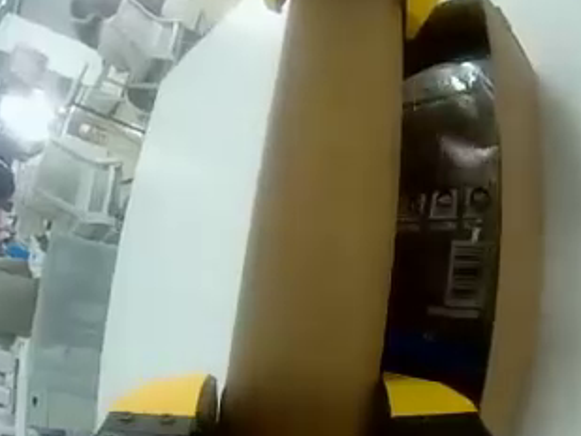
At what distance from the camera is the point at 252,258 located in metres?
0.11

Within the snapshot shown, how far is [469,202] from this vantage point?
0.641ft

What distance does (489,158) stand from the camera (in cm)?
19.2

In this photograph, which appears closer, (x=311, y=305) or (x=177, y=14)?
(x=311, y=305)

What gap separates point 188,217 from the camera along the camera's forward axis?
60.0 cm

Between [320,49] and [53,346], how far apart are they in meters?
1.15

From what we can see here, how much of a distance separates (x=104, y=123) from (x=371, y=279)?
3.69 meters

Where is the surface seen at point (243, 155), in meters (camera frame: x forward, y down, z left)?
(0.519, -0.083, 0.062)

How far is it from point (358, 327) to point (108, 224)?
2.42 metres

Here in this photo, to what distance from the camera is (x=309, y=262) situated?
111 mm

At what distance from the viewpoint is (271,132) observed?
121 mm

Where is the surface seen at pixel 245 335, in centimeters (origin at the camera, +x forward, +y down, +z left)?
(10.8, 3.3, 1.3)

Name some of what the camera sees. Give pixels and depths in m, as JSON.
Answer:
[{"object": "brown cardboard shoe box", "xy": [512, 220], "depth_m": 0.166}]

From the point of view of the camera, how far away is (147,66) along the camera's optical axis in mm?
2674

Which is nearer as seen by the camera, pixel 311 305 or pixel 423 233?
pixel 311 305

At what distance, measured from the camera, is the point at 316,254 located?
0.366 feet

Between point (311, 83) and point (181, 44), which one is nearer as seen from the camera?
point (311, 83)

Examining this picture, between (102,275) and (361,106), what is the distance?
1103 millimetres
